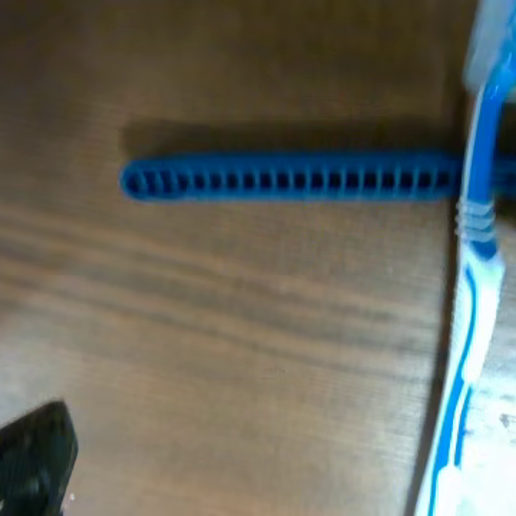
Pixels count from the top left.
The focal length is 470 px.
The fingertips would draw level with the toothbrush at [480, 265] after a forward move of 1.7 in.
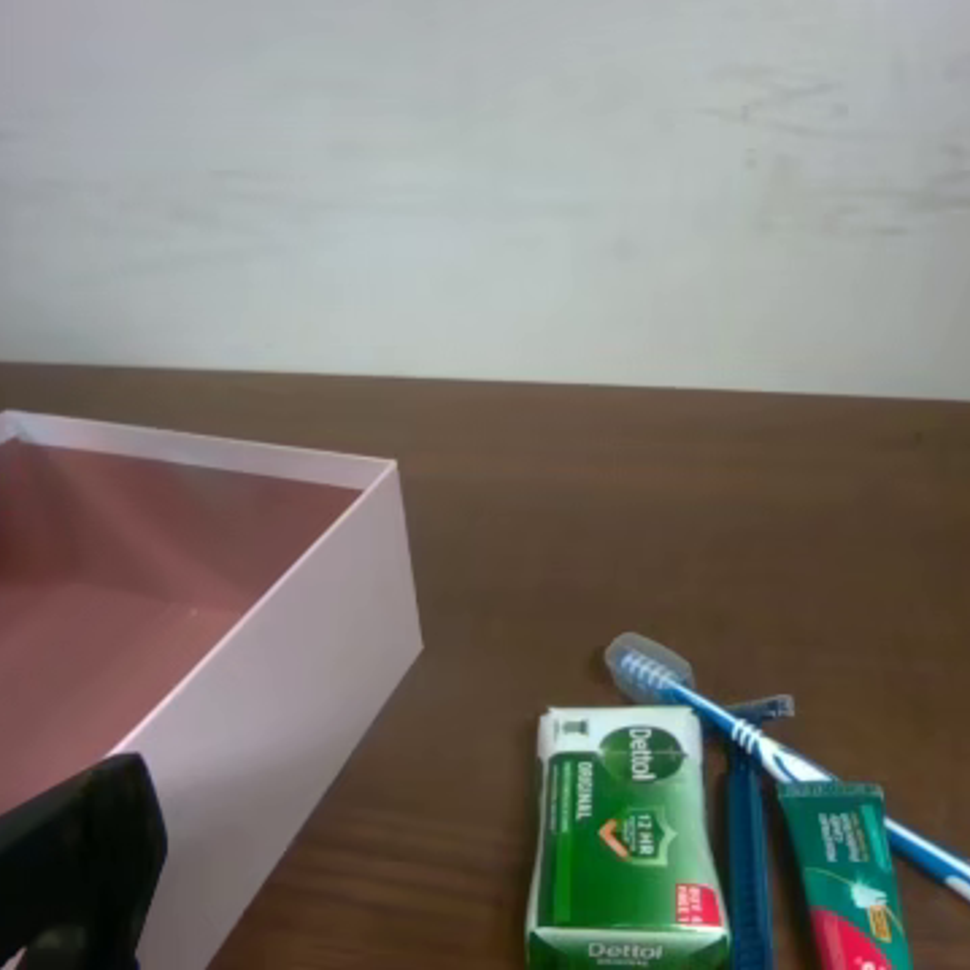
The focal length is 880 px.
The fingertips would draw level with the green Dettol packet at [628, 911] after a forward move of 3.7 in.
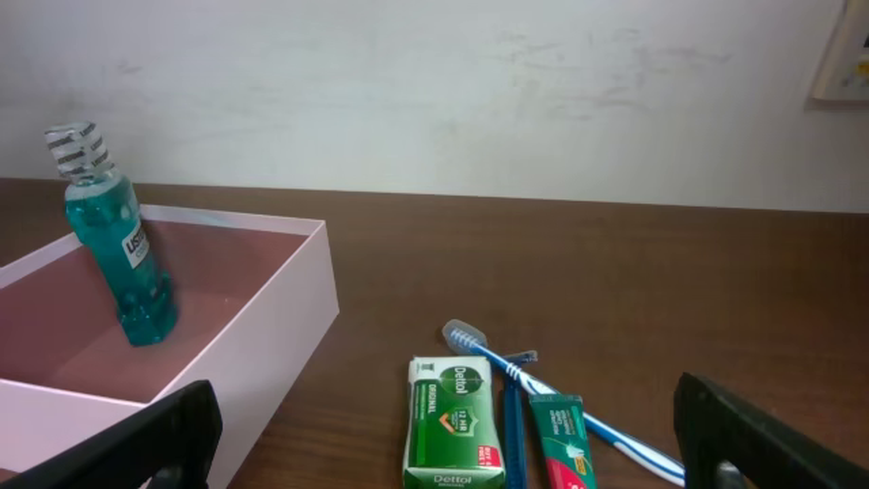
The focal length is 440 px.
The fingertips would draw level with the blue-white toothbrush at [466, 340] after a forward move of 7.9 in.
